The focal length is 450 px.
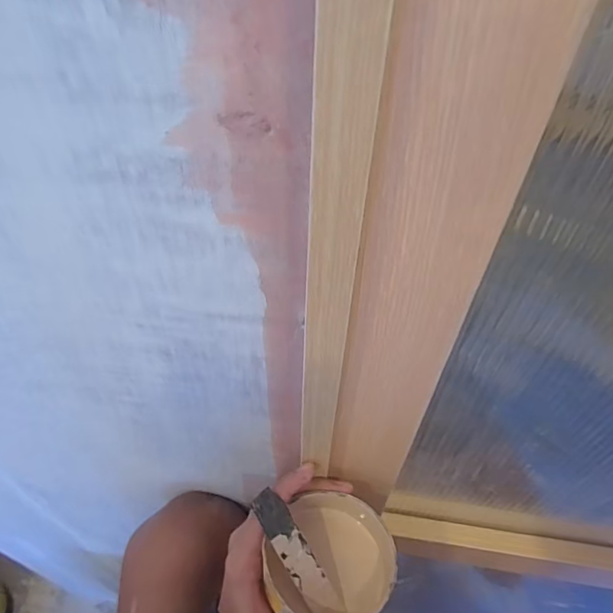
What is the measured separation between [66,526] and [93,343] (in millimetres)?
471

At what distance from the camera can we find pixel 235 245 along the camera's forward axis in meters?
0.209

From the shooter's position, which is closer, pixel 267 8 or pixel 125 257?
pixel 267 8

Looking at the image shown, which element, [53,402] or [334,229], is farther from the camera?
[53,402]

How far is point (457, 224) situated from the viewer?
180mm

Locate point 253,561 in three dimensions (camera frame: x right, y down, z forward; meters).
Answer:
(-0.035, 0.169, 0.290)

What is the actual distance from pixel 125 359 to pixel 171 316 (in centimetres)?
6.1

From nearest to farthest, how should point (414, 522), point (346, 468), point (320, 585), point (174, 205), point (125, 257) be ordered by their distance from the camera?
1. point (174, 205)
2. point (125, 257)
3. point (320, 585)
4. point (346, 468)
5. point (414, 522)

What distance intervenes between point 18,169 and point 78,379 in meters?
0.170

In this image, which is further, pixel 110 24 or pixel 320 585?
pixel 320 585

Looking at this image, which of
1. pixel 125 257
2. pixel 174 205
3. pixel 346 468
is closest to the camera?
pixel 174 205

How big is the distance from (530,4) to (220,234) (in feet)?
0.439

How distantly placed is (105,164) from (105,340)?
0.418 feet

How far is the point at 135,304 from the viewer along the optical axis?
0.245 meters

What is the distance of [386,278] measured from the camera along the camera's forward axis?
0.664 ft

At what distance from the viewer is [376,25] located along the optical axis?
0.404 ft

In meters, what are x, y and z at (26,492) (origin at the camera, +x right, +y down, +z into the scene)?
(-0.350, 0.233, 0.524)

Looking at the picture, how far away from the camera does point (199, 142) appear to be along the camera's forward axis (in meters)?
0.174

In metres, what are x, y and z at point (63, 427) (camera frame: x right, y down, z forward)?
(-0.217, 0.109, 0.379)

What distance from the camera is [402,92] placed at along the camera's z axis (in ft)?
0.481

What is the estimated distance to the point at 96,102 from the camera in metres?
0.166

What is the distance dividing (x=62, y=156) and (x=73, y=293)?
0.087 meters

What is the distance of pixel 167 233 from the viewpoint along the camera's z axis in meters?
0.208
